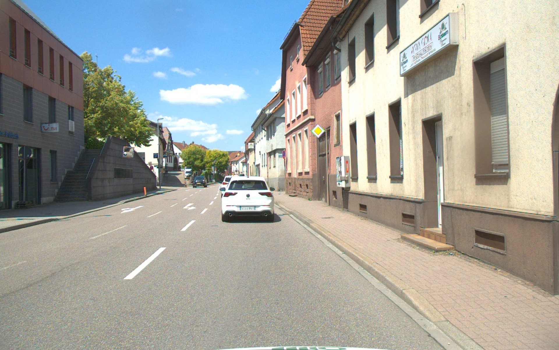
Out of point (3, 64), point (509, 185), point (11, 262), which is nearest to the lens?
point (509, 185)

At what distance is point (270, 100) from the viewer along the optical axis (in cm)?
4573

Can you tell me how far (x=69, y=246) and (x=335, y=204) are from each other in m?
11.0

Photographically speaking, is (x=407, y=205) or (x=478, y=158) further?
(x=407, y=205)

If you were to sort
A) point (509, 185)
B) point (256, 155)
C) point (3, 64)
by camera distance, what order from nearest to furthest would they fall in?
point (509, 185), point (3, 64), point (256, 155)

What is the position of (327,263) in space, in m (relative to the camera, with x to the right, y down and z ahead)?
(0.76, 1.52, 8.20)

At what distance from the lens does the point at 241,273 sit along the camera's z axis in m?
7.35

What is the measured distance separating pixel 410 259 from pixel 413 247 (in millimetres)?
1154

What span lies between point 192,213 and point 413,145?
11.5 meters

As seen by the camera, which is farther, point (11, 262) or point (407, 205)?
point (407, 205)

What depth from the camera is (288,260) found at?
8.52m

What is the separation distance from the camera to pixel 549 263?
5497mm

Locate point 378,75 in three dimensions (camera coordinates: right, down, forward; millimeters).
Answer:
(2498, -2433, 12421)

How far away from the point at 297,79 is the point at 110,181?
15001mm

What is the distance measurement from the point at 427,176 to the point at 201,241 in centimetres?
528

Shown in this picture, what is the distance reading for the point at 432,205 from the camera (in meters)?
9.39

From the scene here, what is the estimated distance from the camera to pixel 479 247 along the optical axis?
718 cm

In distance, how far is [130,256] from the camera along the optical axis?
8.94 meters

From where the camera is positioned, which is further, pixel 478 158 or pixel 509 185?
pixel 478 158

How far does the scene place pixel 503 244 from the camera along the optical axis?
21.5 ft

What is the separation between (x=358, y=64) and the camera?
14634 millimetres

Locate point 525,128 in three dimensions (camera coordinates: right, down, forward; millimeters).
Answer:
(3101, -530, 6041)

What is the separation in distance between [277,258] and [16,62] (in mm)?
20325
